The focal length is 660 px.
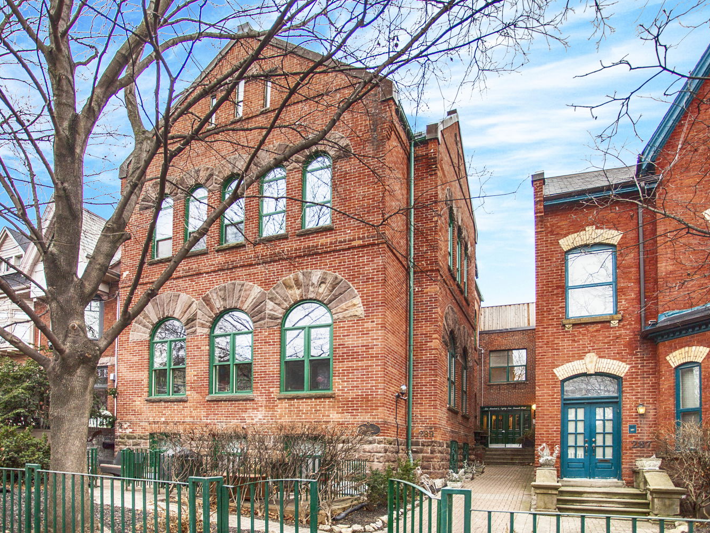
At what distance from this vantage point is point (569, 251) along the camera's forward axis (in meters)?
16.6

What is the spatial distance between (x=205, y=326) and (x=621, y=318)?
10.4 m

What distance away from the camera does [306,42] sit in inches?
334

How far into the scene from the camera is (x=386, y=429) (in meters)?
14.7

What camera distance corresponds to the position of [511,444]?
2995 cm

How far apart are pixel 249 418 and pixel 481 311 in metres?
22.1

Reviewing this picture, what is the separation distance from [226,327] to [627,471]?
10299mm

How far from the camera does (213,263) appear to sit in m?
17.4

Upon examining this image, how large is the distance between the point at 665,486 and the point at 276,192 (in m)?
11.1

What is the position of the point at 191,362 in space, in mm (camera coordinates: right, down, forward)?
(-4274, 2502, 17151)

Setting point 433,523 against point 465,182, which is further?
point 465,182

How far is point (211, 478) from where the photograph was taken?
5.37 meters

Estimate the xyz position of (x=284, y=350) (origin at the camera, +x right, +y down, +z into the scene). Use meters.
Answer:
(-1.70, 2.03, 15.90)

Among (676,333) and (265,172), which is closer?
(265,172)

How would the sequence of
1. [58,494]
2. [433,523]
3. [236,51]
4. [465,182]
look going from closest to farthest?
[58,494] → [433,523] → [236,51] → [465,182]

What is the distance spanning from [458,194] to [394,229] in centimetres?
596

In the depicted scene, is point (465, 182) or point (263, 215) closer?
point (263, 215)

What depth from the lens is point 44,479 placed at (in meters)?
6.81

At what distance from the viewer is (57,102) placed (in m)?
9.36

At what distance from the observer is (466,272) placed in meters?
23.4

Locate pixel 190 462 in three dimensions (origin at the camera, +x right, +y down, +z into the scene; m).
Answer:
(-3.27, 3.90, 13.08)

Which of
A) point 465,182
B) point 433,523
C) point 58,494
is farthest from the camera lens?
point 465,182

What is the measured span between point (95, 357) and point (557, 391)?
1151cm
